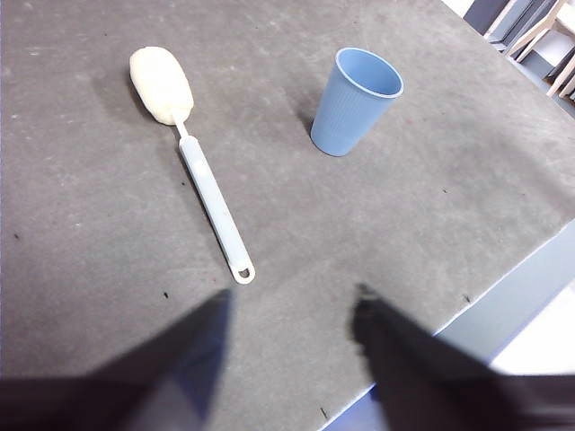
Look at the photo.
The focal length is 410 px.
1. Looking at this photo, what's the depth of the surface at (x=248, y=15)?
63.5 centimeters.
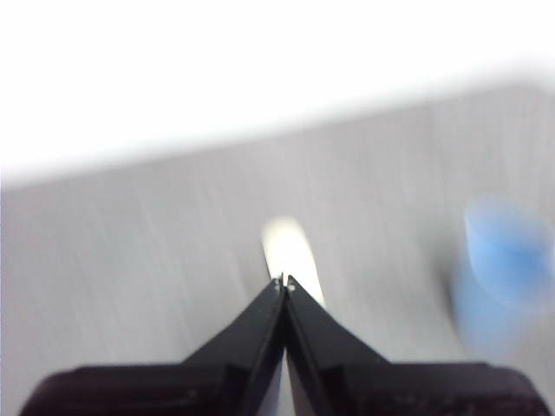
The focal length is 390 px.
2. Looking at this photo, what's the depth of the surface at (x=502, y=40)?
82.4 centimeters.
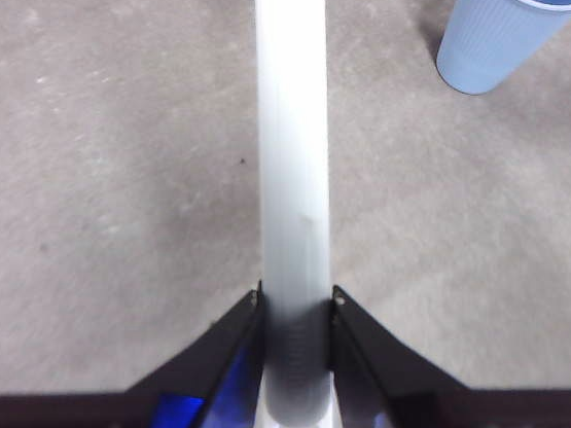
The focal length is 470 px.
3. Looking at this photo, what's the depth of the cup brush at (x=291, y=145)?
11.3 centimeters.
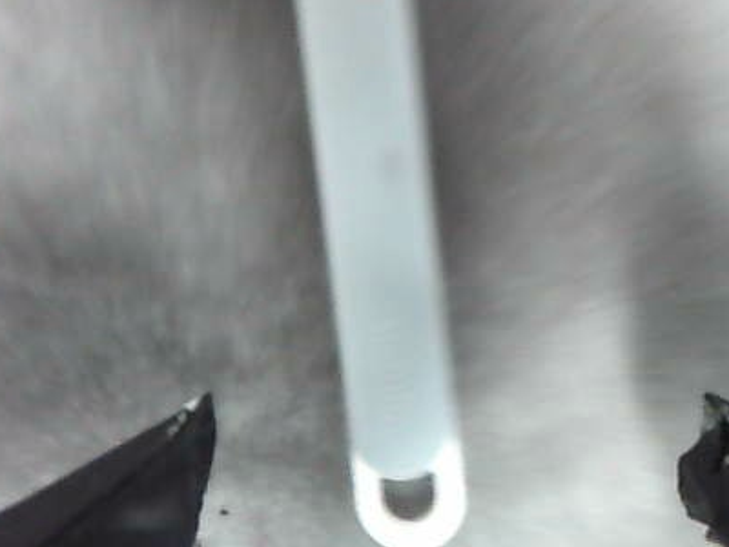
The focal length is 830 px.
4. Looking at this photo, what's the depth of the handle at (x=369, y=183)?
15.7 centimeters.
